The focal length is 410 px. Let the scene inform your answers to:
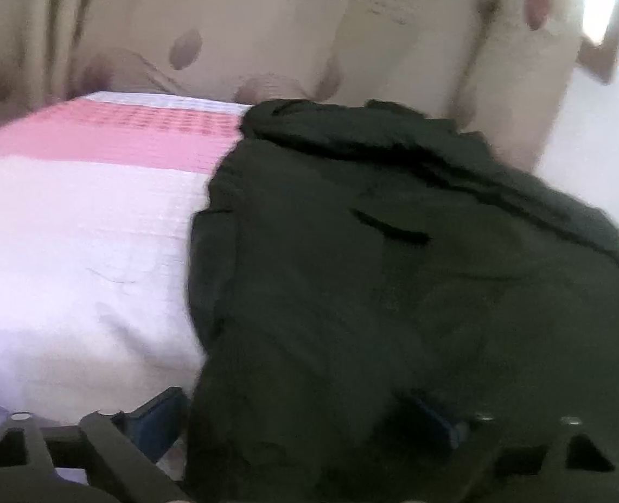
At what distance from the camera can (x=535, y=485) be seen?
0.056m

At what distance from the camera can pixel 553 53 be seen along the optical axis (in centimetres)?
59.0

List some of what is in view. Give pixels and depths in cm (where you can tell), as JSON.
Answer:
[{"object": "black jacket", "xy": [413, 284]}, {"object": "bed", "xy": [33, 262], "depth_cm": 15.3}, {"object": "curtain", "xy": [141, 18], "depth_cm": 57.1}]

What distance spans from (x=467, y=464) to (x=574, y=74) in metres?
0.868

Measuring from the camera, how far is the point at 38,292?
13.7 centimetres

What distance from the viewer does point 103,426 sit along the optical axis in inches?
3.22

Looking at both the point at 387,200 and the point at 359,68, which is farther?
the point at 359,68

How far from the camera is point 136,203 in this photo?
23.4cm

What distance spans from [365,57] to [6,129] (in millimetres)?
557

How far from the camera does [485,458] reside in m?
0.071

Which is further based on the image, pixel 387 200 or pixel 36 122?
pixel 36 122

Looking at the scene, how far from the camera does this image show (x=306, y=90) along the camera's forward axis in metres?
0.670

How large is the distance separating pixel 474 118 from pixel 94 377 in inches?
27.92

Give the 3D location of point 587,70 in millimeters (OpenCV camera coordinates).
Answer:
(577, -397, 627)

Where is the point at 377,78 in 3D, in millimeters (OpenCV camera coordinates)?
(120, -306, 657)

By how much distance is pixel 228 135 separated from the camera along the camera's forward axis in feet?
1.486

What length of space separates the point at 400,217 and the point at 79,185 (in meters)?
0.209
